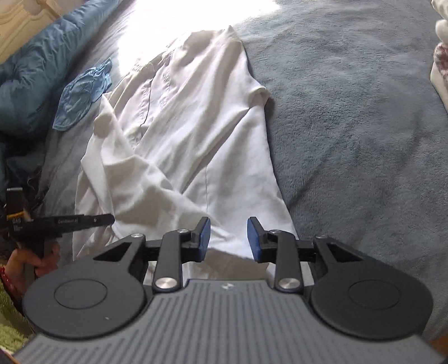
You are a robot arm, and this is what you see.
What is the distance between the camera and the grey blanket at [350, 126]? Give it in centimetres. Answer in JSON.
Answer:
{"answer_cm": 24.1}
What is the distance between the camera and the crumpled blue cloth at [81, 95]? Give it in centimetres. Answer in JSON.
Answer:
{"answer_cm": 48.5}
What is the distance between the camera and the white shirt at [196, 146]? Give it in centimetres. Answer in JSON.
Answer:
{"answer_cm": 29.1}
